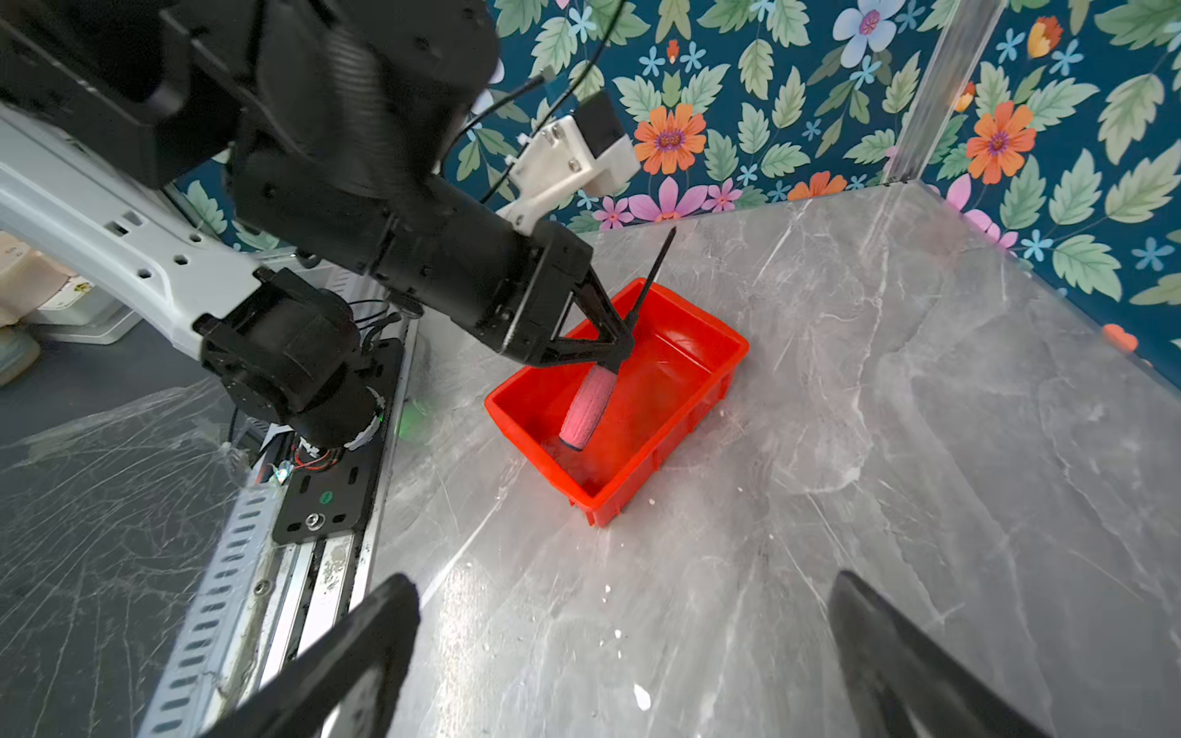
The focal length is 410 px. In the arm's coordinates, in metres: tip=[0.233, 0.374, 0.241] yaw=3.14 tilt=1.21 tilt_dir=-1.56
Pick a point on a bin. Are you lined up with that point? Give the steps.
Bin: at (699, 395)
Where the gripper would land, going straight down: (624, 701)
Offset right in the picture ~ 0.066 m
Offset up in the picture ~ 0.173 m
Picture right, in the arm's axes = (cos(yaw), sin(yaw)) = (cos(3.14), sin(3.14)) = (-1.000, 0.002)
Picture up, in the arm's axes = (-sin(yaw), cos(yaw)) = (-0.002, -1.000)
Move = offset right * picture right + offset up * picture up = 0.066 * (-1.000, 0.002) + 0.173 * (-0.002, -1.000) = (-0.066, -0.173) m
Goal = tip + move = (0.233, 0.374) + (-0.066, -0.173) = (0.167, 0.201) m
Distance to move = sqrt((-0.066)**2 + (-0.173)**2) = 0.185 m
Lined up (within 0.02 m)? 0.185 >= 0.02, so no
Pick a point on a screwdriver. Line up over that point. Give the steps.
Screwdriver: at (588, 403)
Where the gripper would land, going straight down: (624, 701)
Offset right in the picture ~ -0.018 m
Offset up in the picture ~ 0.142 m
Picture right, in the arm's axes = (cos(yaw), sin(yaw)) = (cos(3.14), sin(3.14)) = (-1.000, 0.002)
Picture up, in the arm's axes = (-sin(yaw), cos(yaw)) = (-0.002, -1.000)
Move = offset right * picture right + offset up * picture up = -0.018 * (-1.000, 0.002) + 0.142 * (-0.002, -1.000) = (0.018, -0.142) m
Goal = tip + move = (0.233, 0.374) + (0.018, -0.142) = (0.251, 0.232) m
Distance to move = sqrt(0.018**2 + (-0.142)**2) = 0.143 m
Lined up already (within 0.02 m)? 0.143 >= 0.02, so no
